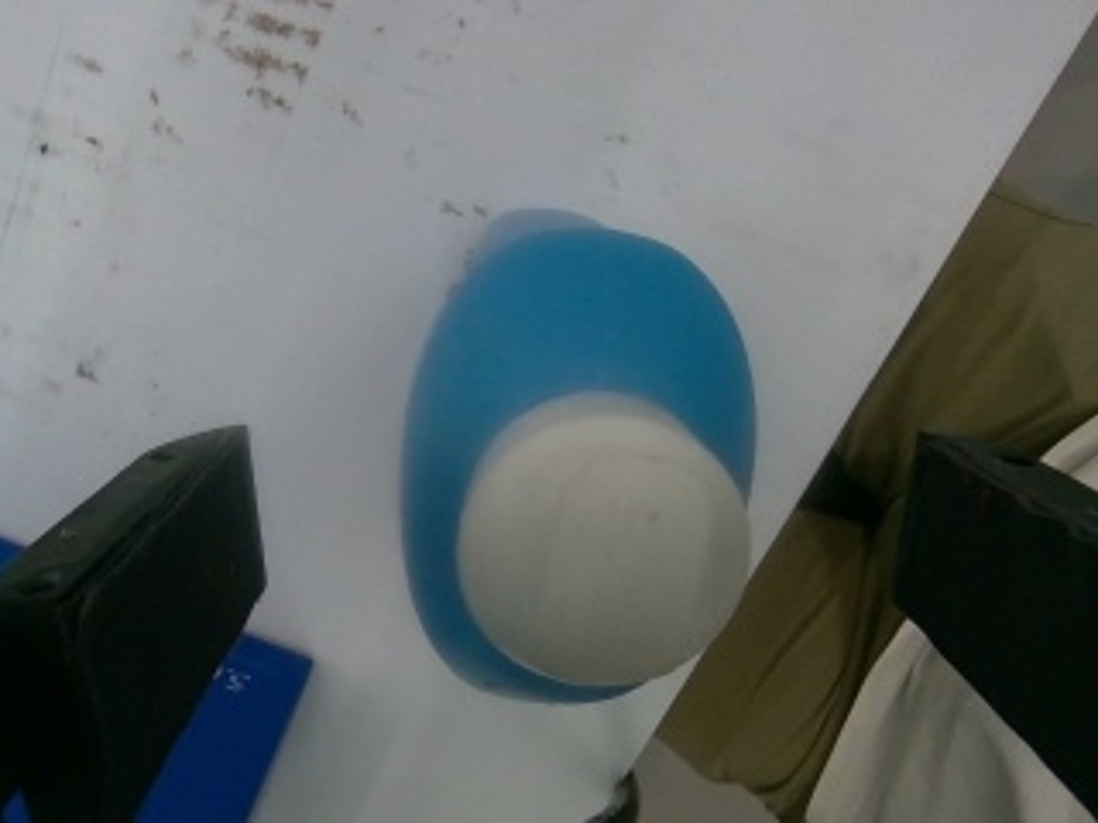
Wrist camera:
Distance from the white cap seen at (605, 546) to the bottle seen at (581, 324)? Tell me briefly. Answer: About 0.032 metres, straight-line.
How wide is the white cap, for grasping purposes? Answer in a sentence. Answer: I'd estimate 0.031 metres.
